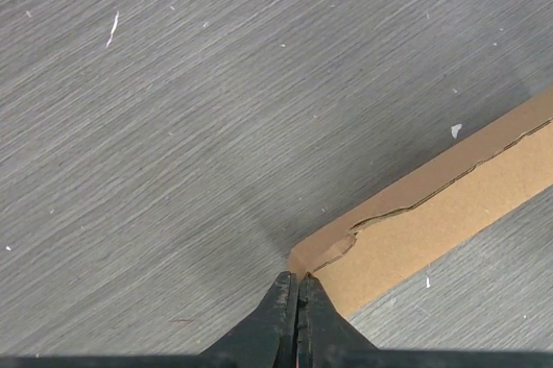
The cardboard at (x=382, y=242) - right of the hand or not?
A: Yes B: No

A

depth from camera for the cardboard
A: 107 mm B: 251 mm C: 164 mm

C

